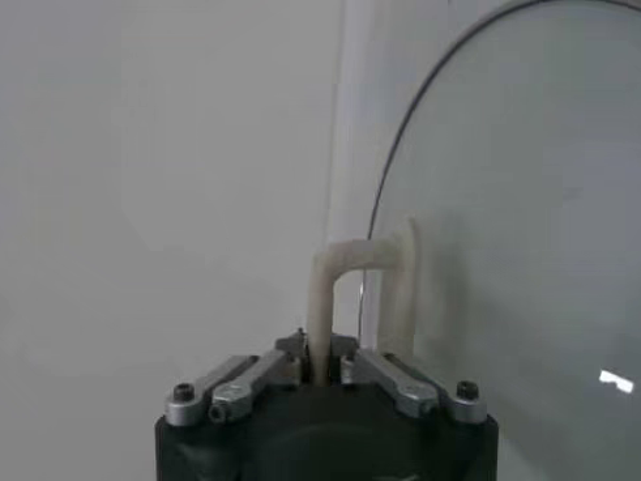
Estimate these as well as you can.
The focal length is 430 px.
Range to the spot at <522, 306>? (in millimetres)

156 mm

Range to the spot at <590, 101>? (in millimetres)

131 mm

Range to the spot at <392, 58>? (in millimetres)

320 mm

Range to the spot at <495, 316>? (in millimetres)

173 mm

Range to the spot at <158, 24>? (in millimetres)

468 mm

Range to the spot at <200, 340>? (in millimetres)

522 mm

